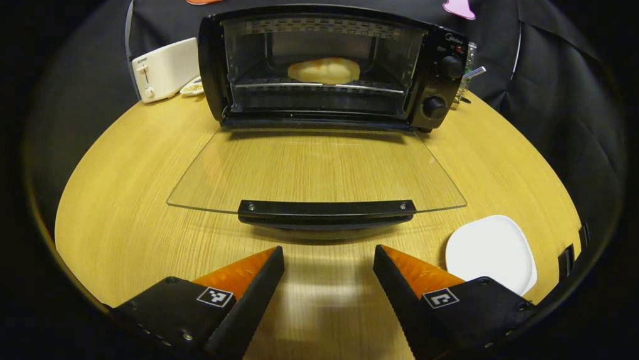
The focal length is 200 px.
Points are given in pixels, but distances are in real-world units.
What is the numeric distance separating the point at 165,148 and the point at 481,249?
0.419 m

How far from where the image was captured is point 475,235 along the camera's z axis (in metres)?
0.143

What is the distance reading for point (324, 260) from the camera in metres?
0.146

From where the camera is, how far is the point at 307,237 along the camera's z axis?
155 mm

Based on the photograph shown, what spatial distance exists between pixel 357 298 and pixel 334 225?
0.220 ft

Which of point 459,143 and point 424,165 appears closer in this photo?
point 424,165

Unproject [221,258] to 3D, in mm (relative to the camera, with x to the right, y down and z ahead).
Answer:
(-81, 74, 140)

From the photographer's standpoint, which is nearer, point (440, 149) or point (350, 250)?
point (350, 250)

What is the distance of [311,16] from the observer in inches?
5.64

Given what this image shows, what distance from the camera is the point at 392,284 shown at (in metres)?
0.099

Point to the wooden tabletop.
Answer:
(123,205)

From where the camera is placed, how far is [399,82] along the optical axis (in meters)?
0.214

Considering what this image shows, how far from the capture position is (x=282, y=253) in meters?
0.149

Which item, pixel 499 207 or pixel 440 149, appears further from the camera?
pixel 440 149

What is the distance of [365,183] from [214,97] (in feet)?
0.713

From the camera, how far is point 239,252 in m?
0.147

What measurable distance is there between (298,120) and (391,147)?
121 millimetres

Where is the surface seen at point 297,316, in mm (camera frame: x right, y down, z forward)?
(-18, 112, 112)
